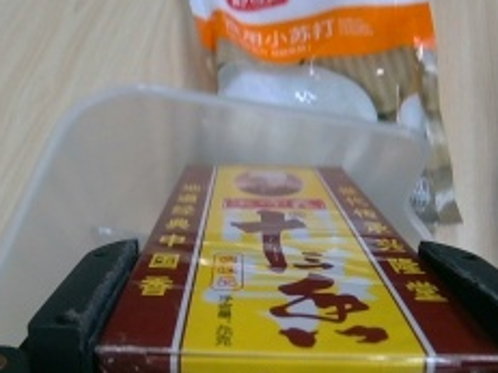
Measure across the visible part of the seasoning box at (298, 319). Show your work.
True size ~ 5.9 cm
Edges: (111, 317), (473, 322)
Size in pixels = sqrt((473 - 111)**2 + (322 - 317)**2) = 362 px
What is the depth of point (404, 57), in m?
0.270
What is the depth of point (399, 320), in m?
0.077
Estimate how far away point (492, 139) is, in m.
0.283
